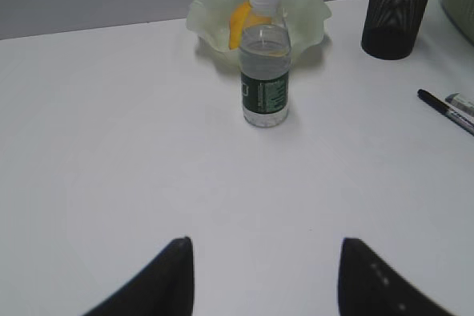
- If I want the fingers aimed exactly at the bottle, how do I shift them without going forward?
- Just 4 mm right and 32 mm up.
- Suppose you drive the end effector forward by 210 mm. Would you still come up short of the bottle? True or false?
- True
